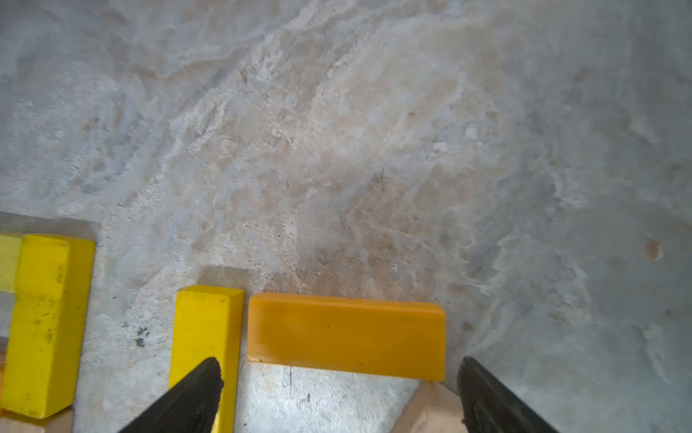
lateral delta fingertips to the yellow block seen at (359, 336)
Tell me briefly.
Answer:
0.010 metres right.
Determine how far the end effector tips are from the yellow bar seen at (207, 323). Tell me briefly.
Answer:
Looks like 0.069 metres.
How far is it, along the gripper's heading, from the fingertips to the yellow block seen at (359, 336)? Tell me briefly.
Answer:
0.017 metres or so.
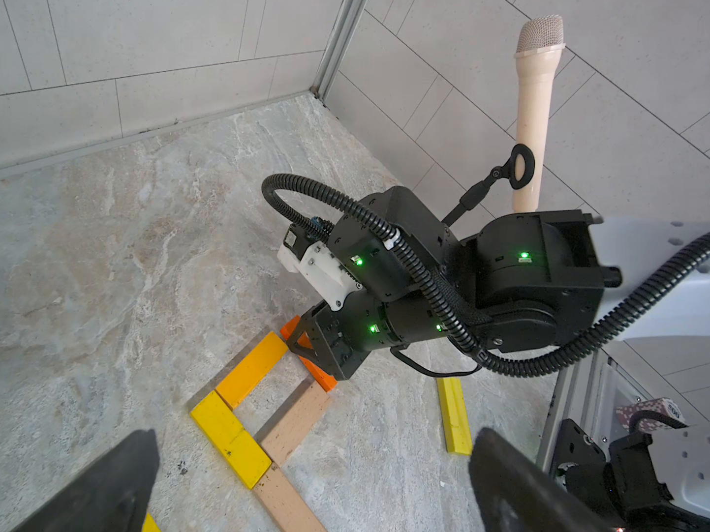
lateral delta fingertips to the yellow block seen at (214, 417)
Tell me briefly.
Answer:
0.098 metres left.
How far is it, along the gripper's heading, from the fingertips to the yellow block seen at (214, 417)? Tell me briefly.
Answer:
0.162 metres or so.
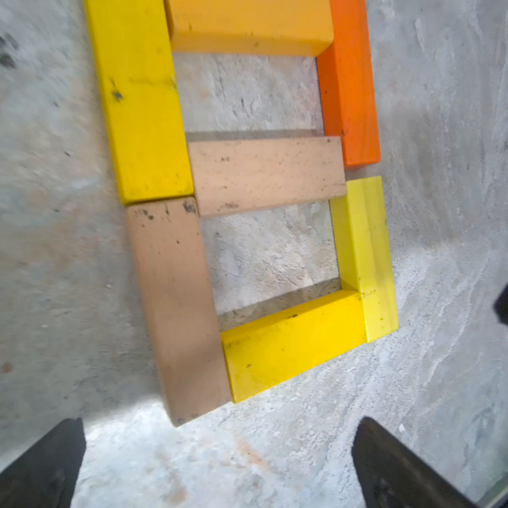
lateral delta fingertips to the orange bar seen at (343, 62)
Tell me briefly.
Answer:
0.069 metres right.
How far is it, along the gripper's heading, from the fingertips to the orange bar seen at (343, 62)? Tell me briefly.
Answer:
0.122 metres or so.
